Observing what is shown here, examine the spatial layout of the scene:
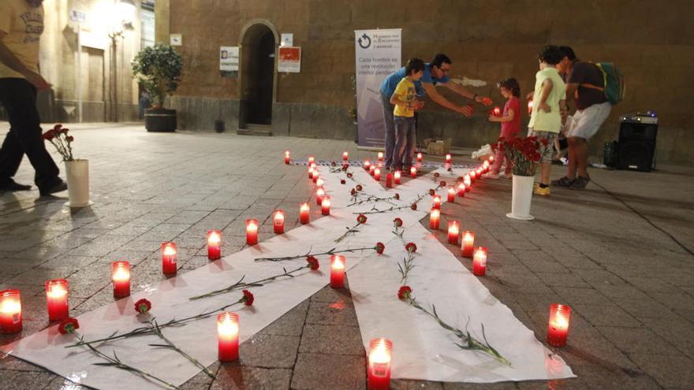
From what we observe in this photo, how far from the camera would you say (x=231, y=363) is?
1.90m

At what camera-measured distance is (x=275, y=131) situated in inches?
562

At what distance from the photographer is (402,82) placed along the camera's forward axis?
7000 millimetres

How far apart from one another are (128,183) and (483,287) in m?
4.45

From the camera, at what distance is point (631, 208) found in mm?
5742

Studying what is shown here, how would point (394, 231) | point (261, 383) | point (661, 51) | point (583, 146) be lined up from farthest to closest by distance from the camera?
point (661, 51) > point (583, 146) > point (394, 231) > point (261, 383)

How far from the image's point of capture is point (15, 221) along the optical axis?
3.85 m

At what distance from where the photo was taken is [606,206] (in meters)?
5.73

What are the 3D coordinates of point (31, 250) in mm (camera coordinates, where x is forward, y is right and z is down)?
(3143, -1994, 354)

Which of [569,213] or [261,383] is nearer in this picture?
[261,383]

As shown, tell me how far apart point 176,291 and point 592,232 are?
11.9 feet

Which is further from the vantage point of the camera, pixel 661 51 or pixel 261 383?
pixel 661 51

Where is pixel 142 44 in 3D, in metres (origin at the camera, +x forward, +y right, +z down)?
(21.48, -8.83, -6.50)

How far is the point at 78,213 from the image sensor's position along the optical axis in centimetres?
423

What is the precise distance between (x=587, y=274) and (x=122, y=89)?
57.3 feet

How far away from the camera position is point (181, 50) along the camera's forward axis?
1444 centimetres

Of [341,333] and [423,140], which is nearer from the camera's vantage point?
[341,333]

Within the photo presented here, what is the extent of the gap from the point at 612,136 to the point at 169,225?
1128cm

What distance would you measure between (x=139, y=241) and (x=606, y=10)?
475 inches

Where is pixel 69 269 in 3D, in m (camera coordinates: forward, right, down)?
(2.84, -1.59, 0.43)

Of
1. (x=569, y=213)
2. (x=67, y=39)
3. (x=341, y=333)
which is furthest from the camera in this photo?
(x=67, y=39)

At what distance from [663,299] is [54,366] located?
3.07 metres

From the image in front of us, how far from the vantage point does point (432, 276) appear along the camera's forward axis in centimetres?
301
